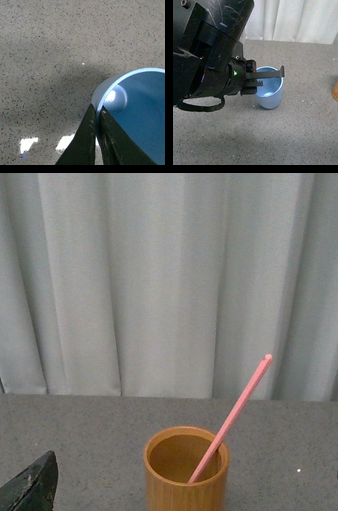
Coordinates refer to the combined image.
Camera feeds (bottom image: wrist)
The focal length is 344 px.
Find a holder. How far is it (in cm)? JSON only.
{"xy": [186, 504], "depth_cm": 30.0}
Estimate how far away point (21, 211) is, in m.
0.51
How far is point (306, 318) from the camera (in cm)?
59.9
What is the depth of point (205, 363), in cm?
60.6
